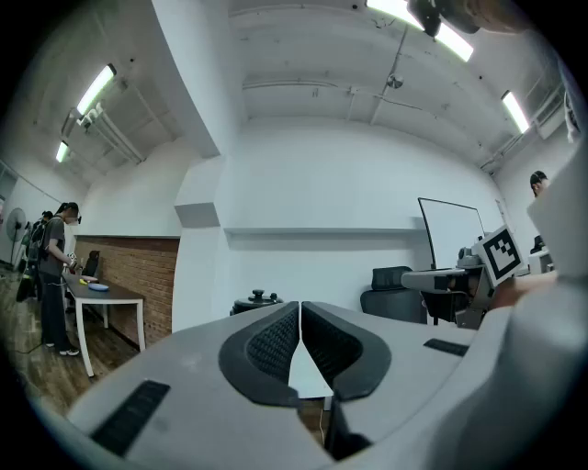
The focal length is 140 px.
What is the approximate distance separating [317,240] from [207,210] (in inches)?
35.65

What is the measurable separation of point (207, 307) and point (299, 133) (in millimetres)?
1882

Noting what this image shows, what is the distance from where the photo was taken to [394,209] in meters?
1.08

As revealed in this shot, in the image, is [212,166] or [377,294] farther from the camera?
[212,166]

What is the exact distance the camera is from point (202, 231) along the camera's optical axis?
3.237ft

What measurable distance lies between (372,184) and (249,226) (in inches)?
45.18

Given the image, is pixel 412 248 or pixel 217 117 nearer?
pixel 217 117

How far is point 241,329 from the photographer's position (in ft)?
0.22

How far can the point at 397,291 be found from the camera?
2.680 feet

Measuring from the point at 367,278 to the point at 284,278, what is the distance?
0.69 metres

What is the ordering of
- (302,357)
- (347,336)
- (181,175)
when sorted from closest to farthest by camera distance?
(347,336) < (302,357) < (181,175)

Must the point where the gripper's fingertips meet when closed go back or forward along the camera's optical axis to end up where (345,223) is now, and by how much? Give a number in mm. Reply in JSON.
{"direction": "forward", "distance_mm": 920}

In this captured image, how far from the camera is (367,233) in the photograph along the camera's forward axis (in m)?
1.17

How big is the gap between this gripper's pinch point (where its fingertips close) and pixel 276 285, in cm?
101.3

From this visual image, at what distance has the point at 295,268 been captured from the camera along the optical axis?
3.568 ft

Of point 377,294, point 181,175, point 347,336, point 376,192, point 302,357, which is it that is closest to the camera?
point 347,336

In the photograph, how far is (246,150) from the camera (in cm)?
129.5

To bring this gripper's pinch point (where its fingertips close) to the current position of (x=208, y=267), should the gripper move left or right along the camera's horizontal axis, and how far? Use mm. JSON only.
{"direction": "left", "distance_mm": 651}

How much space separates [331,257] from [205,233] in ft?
3.39

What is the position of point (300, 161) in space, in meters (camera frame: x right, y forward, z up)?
(0.042, 1.234, 0.692)

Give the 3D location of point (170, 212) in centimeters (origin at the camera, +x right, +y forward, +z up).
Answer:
(-128.4, 112.2, 21.5)

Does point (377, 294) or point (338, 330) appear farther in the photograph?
point (377, 294)

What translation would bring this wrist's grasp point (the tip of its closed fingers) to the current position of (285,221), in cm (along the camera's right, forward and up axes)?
(-9.1, 92.3, 14.2)

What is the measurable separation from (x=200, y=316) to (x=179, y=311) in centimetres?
20.4

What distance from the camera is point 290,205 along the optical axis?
107.6 cm

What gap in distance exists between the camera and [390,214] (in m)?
1.06

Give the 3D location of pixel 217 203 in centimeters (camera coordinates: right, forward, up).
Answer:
(-58.6, 93.7, 22.4)
